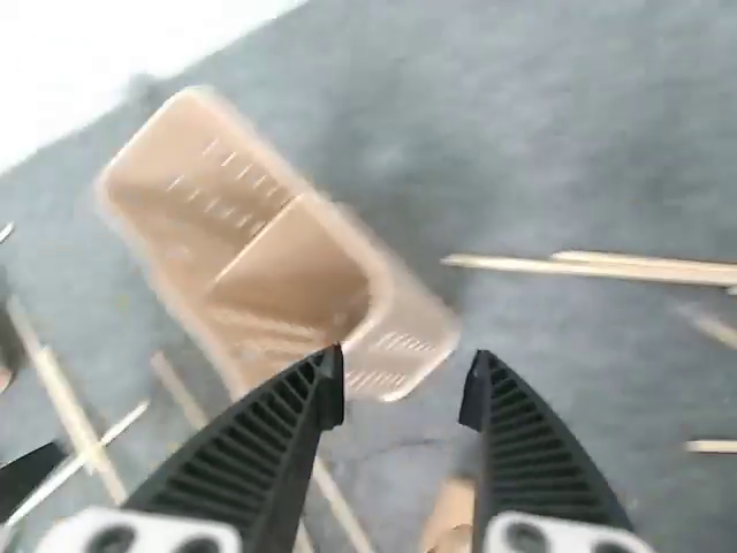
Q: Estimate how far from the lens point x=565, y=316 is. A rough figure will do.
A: 32 cm
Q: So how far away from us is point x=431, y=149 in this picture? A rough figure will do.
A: 37 cm
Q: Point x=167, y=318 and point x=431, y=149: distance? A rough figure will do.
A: 26 cm
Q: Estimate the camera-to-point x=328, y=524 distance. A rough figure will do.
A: 34 cm
